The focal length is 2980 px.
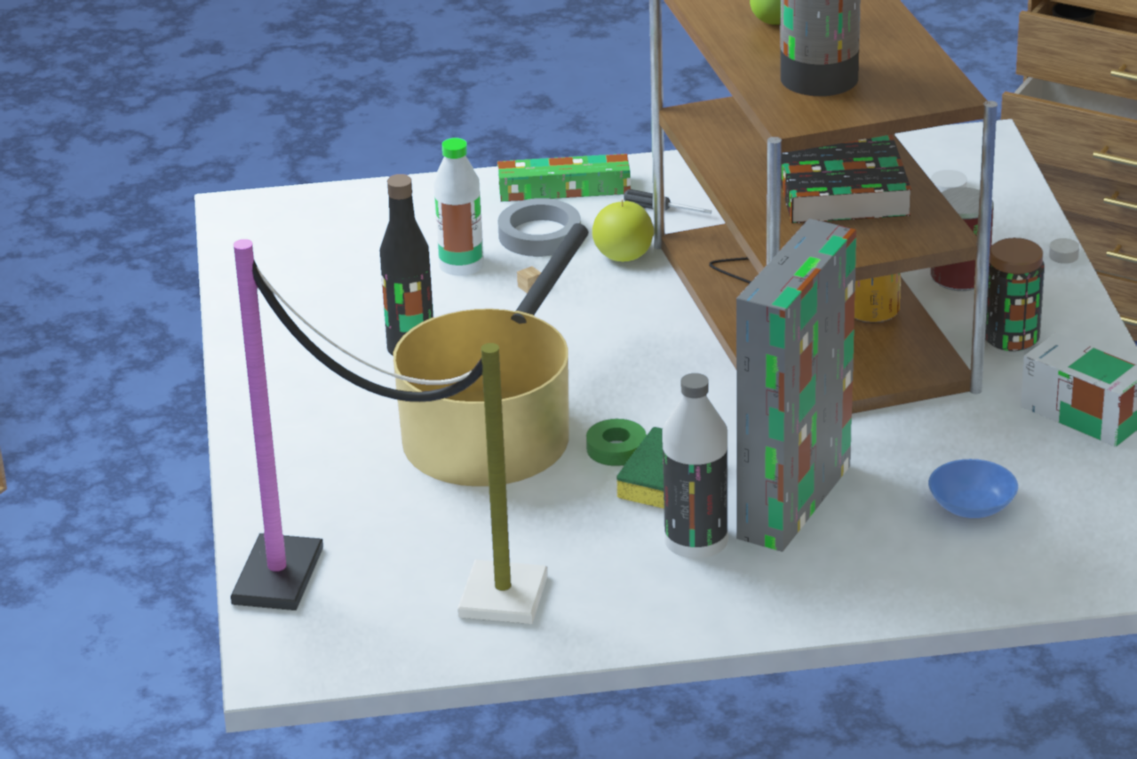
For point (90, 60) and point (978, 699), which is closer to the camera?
point (978, 699)

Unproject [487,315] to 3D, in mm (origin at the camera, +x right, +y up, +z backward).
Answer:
(-95, 74, -3464)

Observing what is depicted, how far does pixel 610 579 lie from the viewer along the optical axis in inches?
126.30

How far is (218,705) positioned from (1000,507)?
5.181 ft

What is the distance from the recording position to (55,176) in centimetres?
580.6

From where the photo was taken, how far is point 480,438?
130.84 inches

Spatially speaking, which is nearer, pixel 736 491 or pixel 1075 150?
pixel 736 491

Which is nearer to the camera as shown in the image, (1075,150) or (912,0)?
(1075,150)

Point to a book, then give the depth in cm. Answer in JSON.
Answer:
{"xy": [846, 181], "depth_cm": 344.5}

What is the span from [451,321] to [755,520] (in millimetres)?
463

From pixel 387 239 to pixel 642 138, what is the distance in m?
2.395

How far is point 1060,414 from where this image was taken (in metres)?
3.423

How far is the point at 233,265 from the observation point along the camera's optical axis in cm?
378.6

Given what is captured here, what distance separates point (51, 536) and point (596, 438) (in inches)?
65.36

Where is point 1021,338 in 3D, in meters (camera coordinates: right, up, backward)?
(0.540, 0.049, -3.545)

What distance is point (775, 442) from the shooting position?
316.5 cm

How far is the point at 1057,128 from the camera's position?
4913 millimetres

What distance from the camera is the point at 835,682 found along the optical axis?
4.433 m
